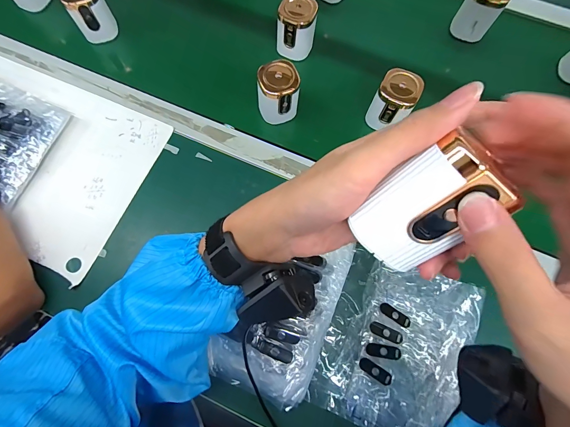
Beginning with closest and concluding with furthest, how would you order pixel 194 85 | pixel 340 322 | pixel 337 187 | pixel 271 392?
pixel 337 187 → pixel 271 392 → pixel 340 322 → pixel 194 85

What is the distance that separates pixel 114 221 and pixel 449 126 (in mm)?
420

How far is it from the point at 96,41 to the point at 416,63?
574mm

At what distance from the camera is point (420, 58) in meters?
0.603

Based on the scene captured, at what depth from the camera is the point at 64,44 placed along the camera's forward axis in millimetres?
624

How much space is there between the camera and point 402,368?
0.379 m

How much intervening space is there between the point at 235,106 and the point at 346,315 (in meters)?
0.667

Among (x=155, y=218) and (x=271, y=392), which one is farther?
(x=155, y=218)

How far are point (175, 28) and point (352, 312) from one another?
2.187 feet

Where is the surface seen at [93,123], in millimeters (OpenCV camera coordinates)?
(-289, -135, 458)

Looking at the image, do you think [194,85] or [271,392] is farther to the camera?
[194,85]

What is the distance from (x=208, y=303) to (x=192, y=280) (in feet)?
0.085

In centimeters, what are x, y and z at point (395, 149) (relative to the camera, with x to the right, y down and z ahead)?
(5.6, -3.2, 16.1)

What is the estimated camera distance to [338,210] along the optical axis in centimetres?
18.0

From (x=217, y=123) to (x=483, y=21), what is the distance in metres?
0.453

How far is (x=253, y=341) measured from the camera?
348 mm

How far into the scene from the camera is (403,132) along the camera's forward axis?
0.521 feet

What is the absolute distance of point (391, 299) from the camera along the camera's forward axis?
40.0 cm

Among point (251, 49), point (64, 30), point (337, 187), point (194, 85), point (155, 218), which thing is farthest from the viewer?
point (251, 49)

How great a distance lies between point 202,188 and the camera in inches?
17.80

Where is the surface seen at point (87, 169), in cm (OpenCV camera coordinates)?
(-28.6, -6.4, 44.0)

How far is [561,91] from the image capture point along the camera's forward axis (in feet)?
1.757

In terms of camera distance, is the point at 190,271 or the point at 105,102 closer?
the point at 190,271
